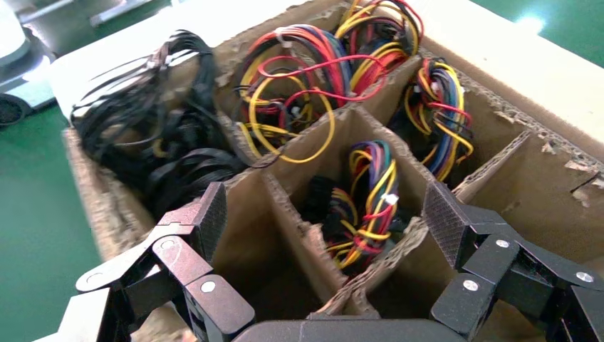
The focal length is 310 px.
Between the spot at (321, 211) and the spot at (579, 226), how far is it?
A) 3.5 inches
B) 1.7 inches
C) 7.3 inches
C)

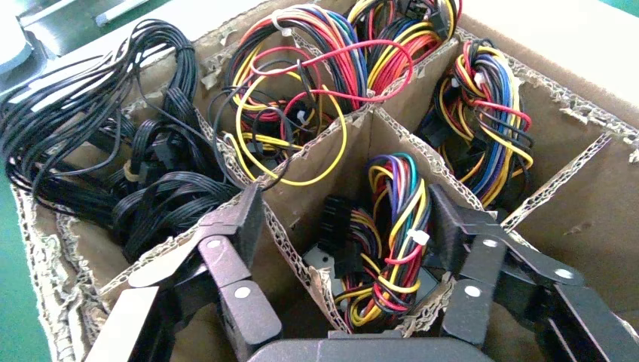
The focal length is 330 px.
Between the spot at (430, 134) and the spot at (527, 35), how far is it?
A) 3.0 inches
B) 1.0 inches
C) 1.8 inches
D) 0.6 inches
A)

